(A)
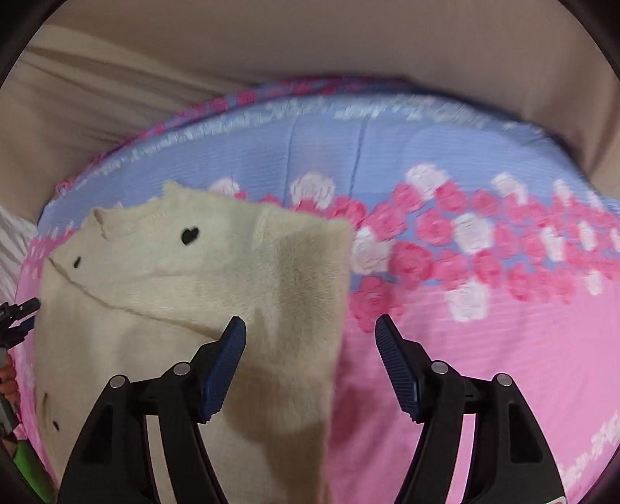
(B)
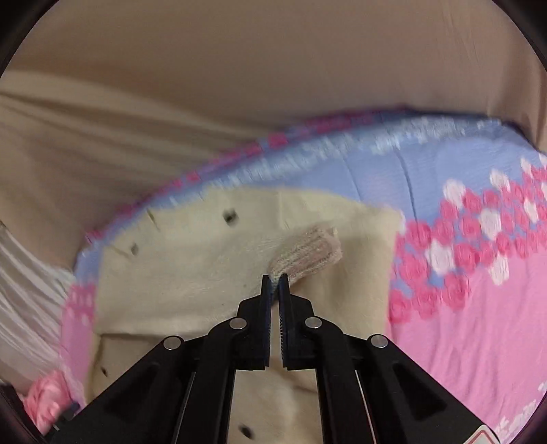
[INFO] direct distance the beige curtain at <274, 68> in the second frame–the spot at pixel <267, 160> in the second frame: 16.6 cm
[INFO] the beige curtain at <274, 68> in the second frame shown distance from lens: 19.4 cm
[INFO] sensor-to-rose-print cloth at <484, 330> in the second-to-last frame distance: 12.9 cm
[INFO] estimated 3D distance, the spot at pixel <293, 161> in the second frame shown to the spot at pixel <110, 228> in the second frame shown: 59.5 cm
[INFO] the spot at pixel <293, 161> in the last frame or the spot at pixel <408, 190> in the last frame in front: the spot at pixel <408, 190> in the last frame
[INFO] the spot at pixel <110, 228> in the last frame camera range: 52.3 cm
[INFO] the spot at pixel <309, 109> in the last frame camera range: 28.1 cm
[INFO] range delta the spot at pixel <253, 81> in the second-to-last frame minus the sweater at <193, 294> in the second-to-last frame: 9.2 cm
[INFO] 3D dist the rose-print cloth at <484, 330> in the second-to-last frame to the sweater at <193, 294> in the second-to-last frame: 21.6 cm
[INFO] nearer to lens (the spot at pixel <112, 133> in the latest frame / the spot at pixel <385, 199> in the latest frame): the spot at pixel <385, 199> in the latest frame
